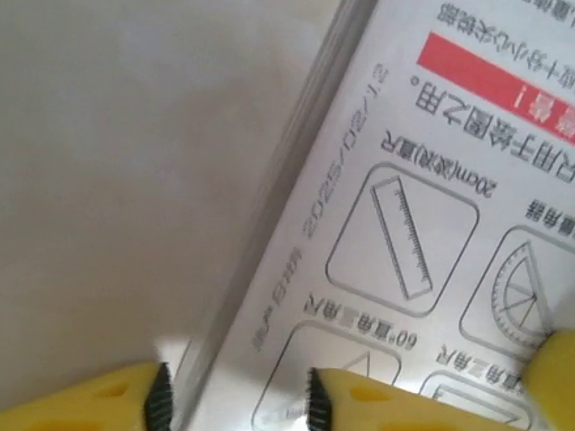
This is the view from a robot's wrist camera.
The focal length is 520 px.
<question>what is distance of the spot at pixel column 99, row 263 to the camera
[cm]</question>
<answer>8.0 cm</answer>
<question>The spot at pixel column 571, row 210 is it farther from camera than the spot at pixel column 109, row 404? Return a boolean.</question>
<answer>True</answer>
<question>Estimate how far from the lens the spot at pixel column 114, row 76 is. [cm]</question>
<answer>7.4 cm</answer>
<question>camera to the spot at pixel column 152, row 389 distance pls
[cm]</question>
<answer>7.8 cm</answer>
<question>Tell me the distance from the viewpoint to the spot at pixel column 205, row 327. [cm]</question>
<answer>9.4 cm</answer>
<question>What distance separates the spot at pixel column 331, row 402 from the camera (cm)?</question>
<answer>7.7 cm</answer>
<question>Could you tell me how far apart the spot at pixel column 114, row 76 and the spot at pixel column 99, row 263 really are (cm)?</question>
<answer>2.9 cm</answer>
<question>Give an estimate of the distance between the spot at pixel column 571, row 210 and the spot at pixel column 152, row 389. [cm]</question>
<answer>9.0 cm</answer>
